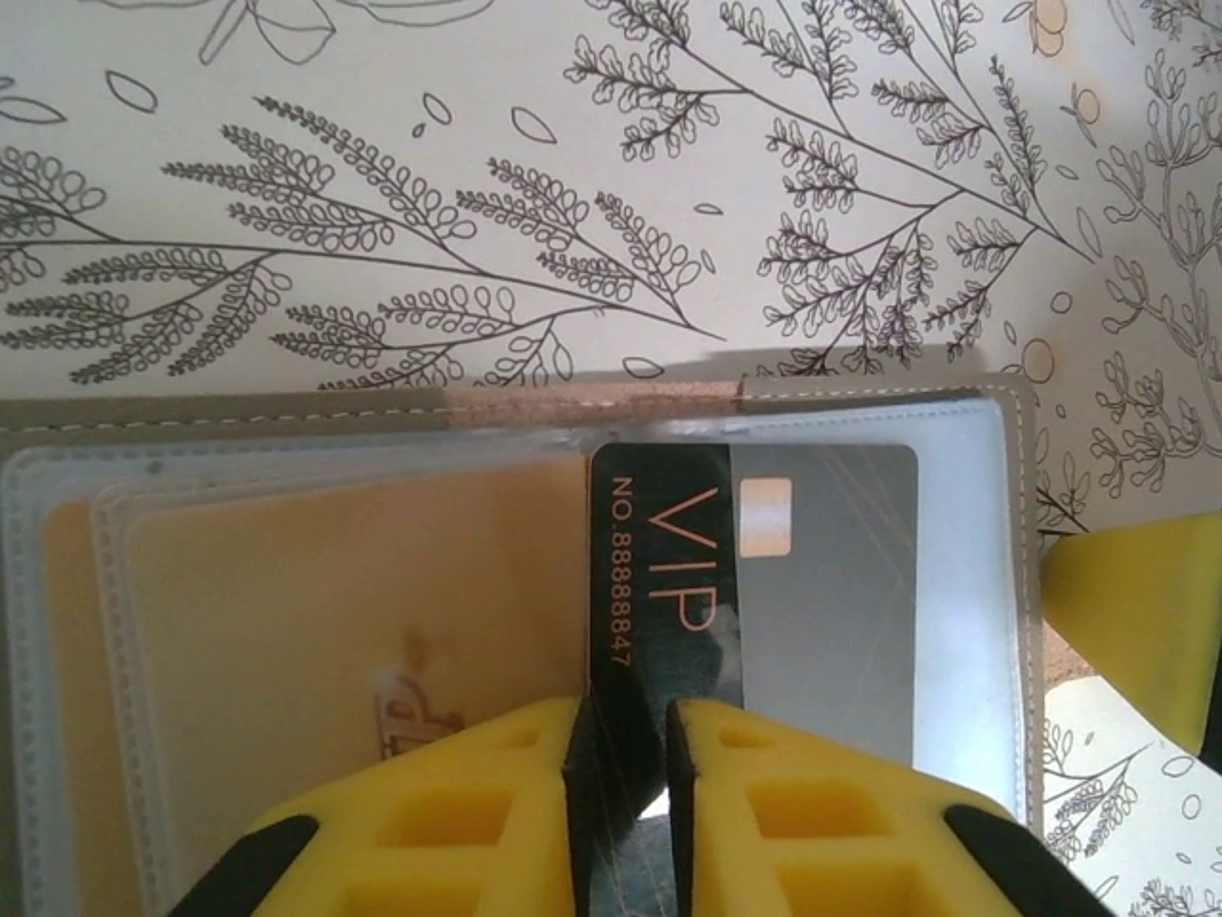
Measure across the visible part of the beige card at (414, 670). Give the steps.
True size ≈ 5.0 cm
Endpoints: (152, 705), (583, 648)
Apparent size = √((583 - 152)² + (705 - 648)²) = 435 px
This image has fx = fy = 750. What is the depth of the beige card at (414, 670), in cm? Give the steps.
Depth = focal length × true size / apparent size = 750 × 5.0 / 435 = 8.6 cm
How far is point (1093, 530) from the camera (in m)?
0.153
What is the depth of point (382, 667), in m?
0.090
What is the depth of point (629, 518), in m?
0.099
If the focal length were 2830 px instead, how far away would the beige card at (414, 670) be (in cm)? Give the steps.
Depth = focal length × true size / apparent size = 2830 × 5.0 / 435 = 32.5 cm
